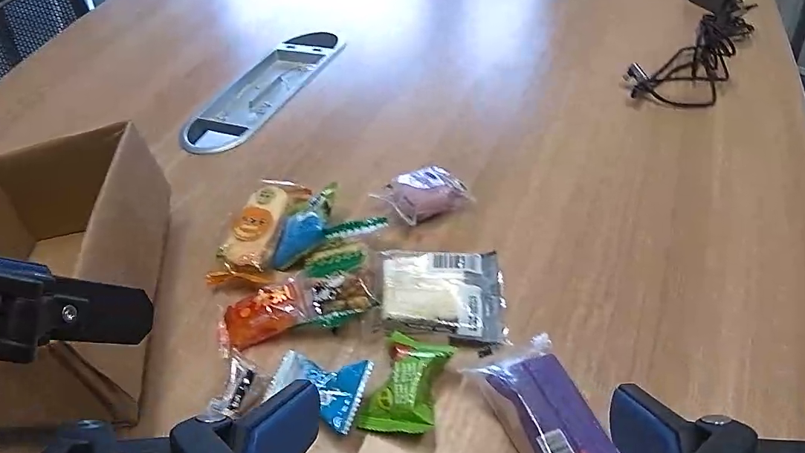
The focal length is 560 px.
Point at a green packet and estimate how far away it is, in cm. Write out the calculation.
Location: (402, 407)
Opposite edges: (392, 431), (418, 342)
Span in the image = sqrt((418 - 392)**2 + (431 - 342)**2) = 93 px
Physical span ~ 5.4 cm
Depth = focal length * physical span / span in the image = 560 * 5.4 / 93 = 32.5 cm
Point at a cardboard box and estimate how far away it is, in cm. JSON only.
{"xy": [117, 199], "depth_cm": 30.9}
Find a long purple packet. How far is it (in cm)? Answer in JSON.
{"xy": [530, 390], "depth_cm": 29.4}
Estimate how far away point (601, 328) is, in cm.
35.5
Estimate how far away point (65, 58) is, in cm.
67.2
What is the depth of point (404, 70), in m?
0.570
